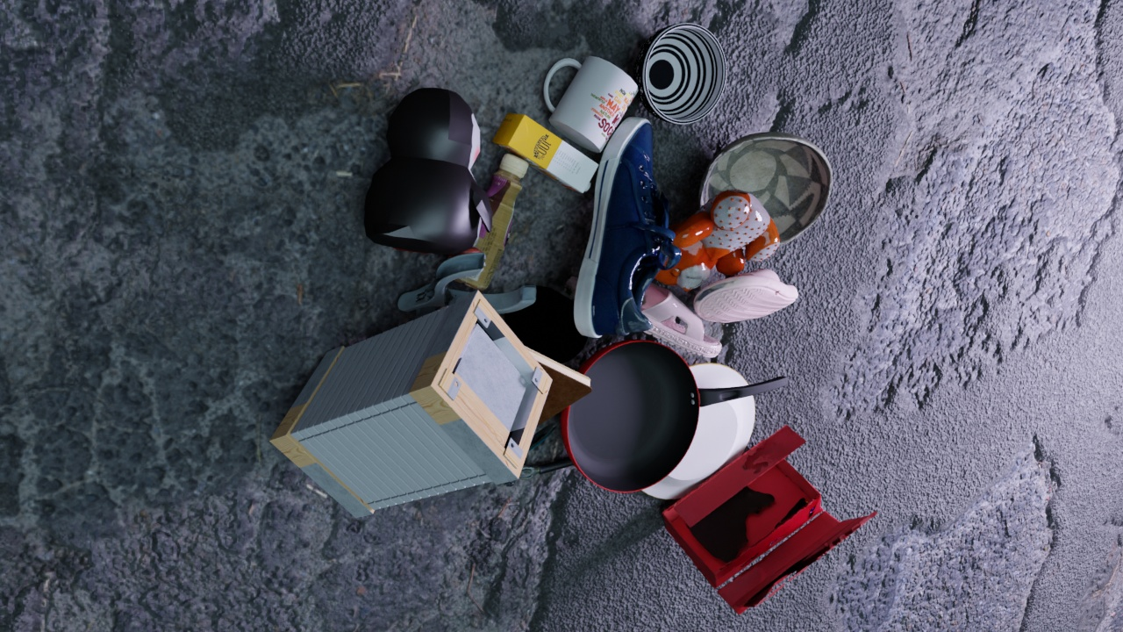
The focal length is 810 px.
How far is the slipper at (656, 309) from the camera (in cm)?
108.7
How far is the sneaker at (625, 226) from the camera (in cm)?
98.1
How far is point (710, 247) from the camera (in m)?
1.01
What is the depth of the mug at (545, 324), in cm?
103.6
